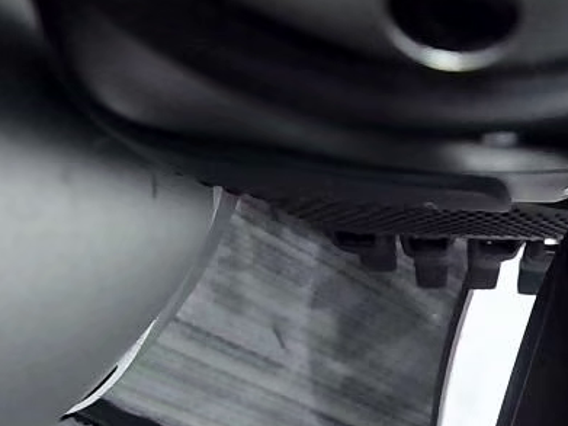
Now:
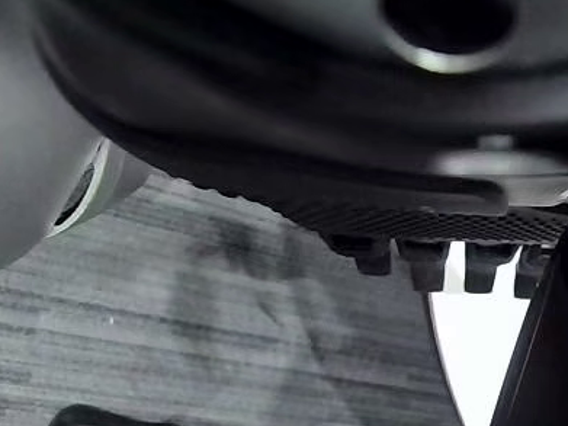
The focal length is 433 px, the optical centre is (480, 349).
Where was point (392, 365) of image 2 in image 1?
[384, 416]
